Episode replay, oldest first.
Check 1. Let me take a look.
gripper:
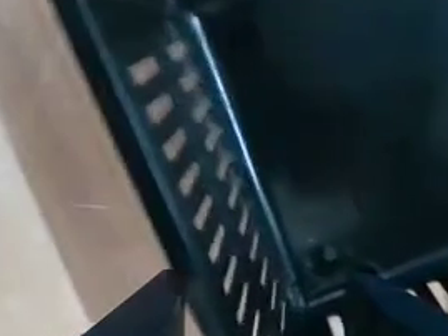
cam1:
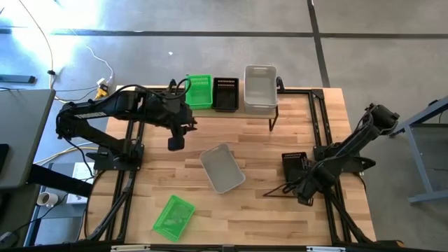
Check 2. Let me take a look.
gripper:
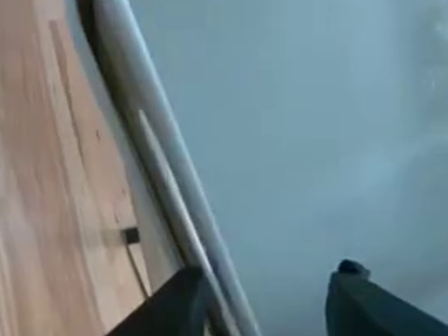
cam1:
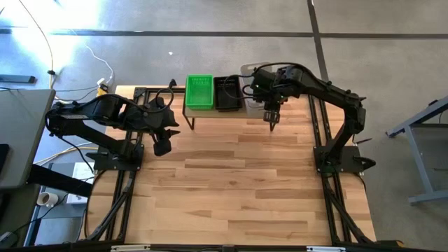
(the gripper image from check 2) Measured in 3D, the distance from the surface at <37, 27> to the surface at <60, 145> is 7.2 centimeters.
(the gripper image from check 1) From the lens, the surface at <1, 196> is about 14.4 centimeters away.
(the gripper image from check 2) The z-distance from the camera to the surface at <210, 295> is 9.7 centimeters.
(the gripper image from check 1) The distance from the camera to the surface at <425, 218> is 15.0 centimeters.
